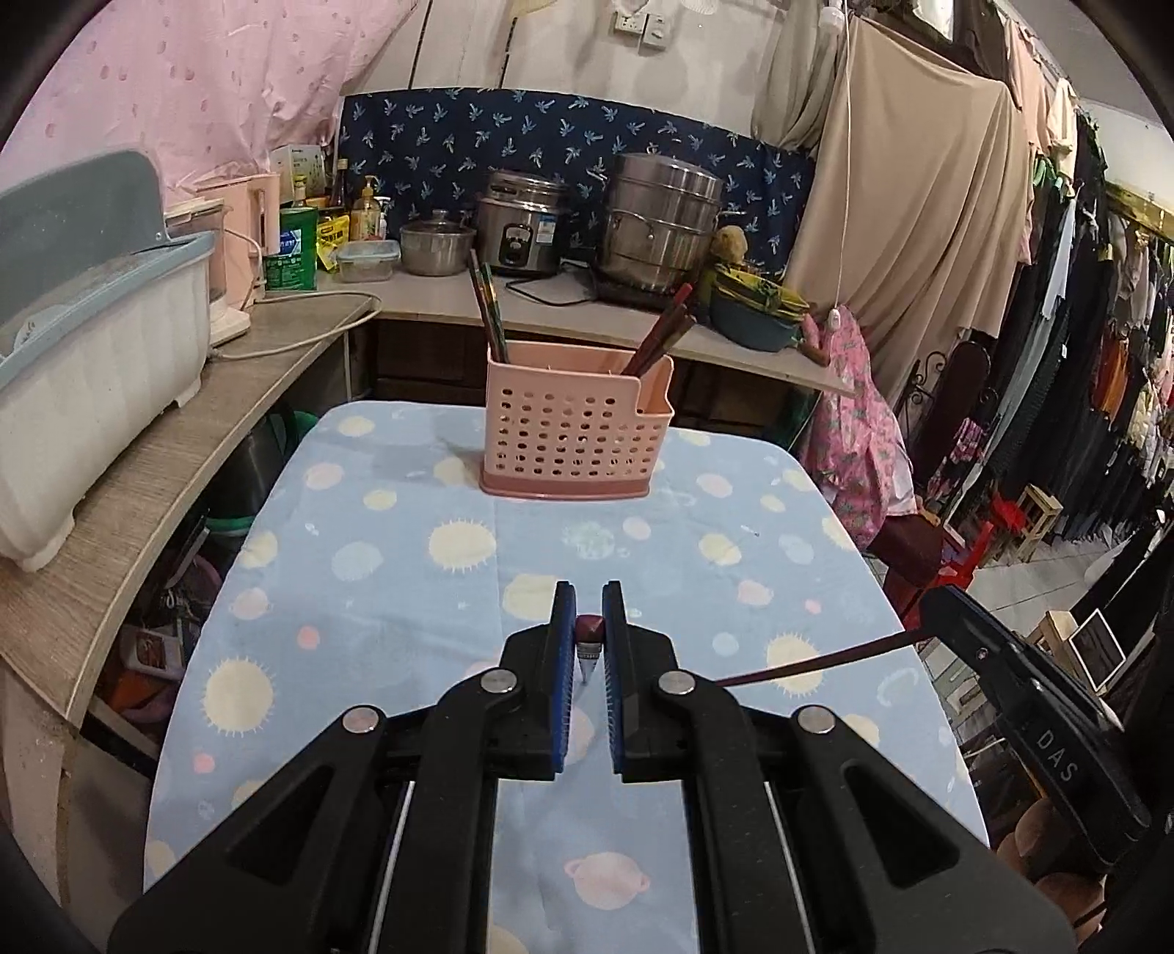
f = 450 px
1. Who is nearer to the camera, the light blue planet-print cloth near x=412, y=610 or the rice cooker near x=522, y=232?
light blue planet-print cloth
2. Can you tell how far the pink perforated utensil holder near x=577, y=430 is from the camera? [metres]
0.426
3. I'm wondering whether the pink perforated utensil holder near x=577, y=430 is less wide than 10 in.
yes
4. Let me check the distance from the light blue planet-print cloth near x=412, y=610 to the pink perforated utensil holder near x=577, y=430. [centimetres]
22.0
